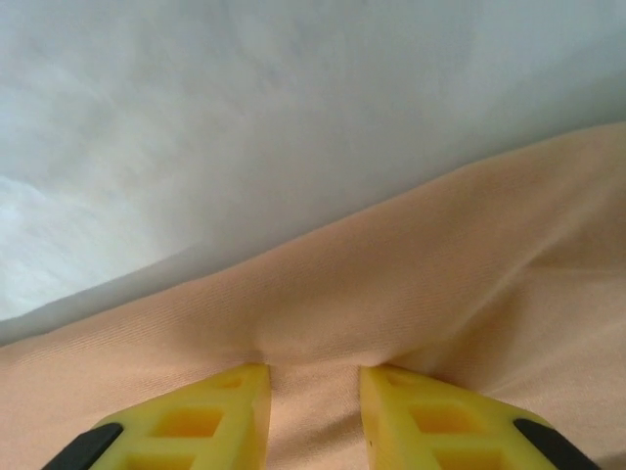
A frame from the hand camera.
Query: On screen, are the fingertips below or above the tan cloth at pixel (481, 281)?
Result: In the picture, the fingertips are below the tan cloth at pixel (481, 281).
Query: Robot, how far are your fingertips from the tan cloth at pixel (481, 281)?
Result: Close to 4.6 centimetres.
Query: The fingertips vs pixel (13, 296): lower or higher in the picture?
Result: The fingertips are lower in the picture.
